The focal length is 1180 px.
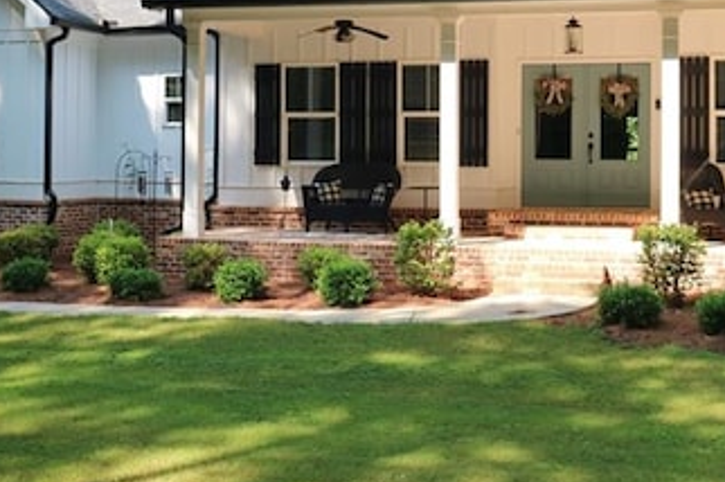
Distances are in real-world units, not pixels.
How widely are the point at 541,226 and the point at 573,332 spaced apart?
163 inches

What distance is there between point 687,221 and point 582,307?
9.02 feet

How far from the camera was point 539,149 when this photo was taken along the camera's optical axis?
674 inches

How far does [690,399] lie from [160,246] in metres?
8.31

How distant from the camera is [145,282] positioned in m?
13.8

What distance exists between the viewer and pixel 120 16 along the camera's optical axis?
18556mm

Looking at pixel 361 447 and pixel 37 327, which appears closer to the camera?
pixel 361 447

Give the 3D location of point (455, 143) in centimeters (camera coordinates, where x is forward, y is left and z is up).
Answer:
(1424, -113, 118)

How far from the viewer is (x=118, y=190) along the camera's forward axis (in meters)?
18.6

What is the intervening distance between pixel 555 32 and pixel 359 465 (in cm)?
1069

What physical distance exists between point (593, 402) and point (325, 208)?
7576 mm

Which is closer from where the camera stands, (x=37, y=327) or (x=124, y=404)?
(x=124, y=404)

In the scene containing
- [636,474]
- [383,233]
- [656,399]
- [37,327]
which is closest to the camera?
[636,474]

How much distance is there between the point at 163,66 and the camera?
60.2 ft

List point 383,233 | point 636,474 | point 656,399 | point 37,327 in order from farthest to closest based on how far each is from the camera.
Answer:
1. point 383,233
2. point 37,327
3. point 656,399
4. point 636,474

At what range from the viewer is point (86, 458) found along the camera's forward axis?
7.64m

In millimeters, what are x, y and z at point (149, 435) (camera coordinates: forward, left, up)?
(8120, 1428, -1301)

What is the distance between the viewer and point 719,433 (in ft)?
26.3

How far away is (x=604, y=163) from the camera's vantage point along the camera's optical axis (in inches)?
665

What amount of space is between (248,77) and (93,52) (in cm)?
273

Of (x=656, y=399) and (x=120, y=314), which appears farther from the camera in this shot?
(x=120, y=314)

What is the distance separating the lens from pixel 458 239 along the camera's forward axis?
14.2 m

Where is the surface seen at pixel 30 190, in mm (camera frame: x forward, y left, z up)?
(17718, 4939, 762)
